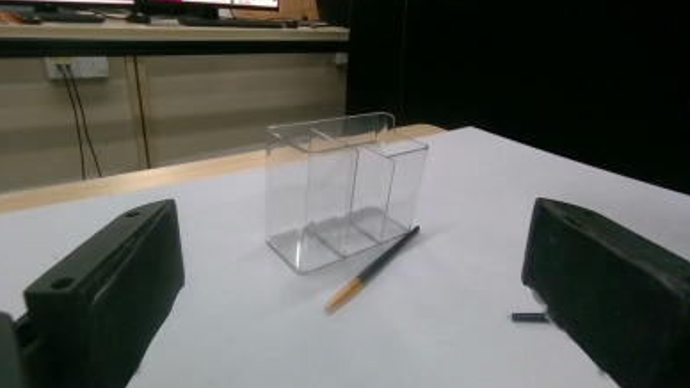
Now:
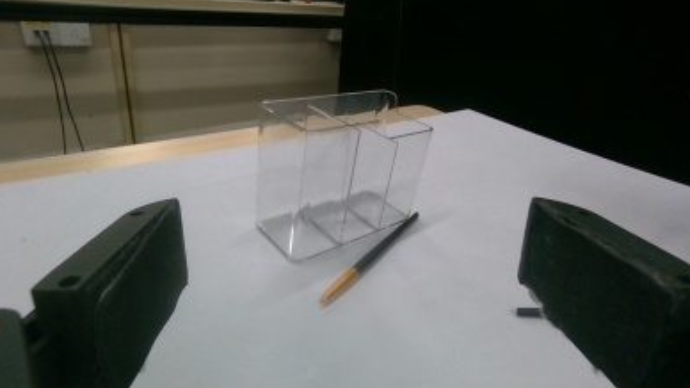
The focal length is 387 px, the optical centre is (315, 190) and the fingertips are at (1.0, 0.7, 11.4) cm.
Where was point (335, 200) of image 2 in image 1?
[339, 216]
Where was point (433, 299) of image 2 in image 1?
[432, 307]
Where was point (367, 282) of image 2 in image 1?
[369, 292]
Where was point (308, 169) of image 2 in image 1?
[312, 188]
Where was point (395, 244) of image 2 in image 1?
[397, 256]
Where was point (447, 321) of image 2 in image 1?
[446, 326]
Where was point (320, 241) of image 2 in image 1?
[326, 254]
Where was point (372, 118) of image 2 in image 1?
[372, 138]
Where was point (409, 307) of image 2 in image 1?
[410, 313]
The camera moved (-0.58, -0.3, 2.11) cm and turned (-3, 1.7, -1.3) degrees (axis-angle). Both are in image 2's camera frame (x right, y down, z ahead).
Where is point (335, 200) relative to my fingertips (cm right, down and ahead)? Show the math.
Same point in image 1: (339, 216)
Lens distortion: small, but the parallax is too slight for a reliable depth
Depth by eye ≈ 26.9 cm
Right of the camera = (x - centre x) × depth / focal length = (335 - 315) × 26.9 / 387 = 1.4 cm
Down from the camera = (y - centre y) × depth / focal length = (200 - 190) × 26.9 / 387 = 0.7 cm
From the fingertips = (right, down, depth) - fingertips = (1.4, 0.7, 26.9) - (1.0, 0.7, 11.4) = (0.4, 0.0, 15.5) cm
Would closing now pinch that exact spot? no
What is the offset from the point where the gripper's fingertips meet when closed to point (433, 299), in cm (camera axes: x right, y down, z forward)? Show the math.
Same point in image 1: (432, 307)
Lens distortion: small
Corrected for the turn = (432, 307) rotated by (3, -1.7, 1.3) degrees = (416, 287)
Disparity in x = 416 - 433 = -17 px
Pixels from centre = 416 - 315 = 101 px
Depth = (focal length × move right - pixels from centre × move ahead) / disparity = (387 × (-0.58) - 101 × 2.11) / (-17) = (-224.46 - 213.11) / (-17) = -437.57 / (-17) = 25.7 cm
Right of the camera = (x - centre x) × depth / focal length = (433 - 315) × 25.7 / 387 = 7.8 cm
Down from the camera = (y - centre y) × depth / focal length = (299 - 190) × 25.7 / 387 = 7.2 cm
From the fingertips = (right, down, depth) - fingertips = (7.8, 7.2, 25.7) - (1.0, 0.7, 11.4) = (6.8, 6.5, 14.3) cm
Would closing now pinch that exact spot? no
